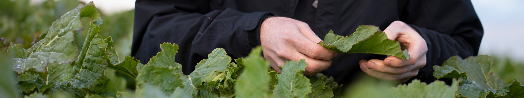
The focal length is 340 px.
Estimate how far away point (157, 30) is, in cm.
75.5
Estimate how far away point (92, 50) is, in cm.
38.4
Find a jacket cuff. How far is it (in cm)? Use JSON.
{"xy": [255, 27], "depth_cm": 58.6}
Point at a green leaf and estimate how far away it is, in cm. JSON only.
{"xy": [365, 42], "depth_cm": 41.9}
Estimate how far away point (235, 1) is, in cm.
83.7
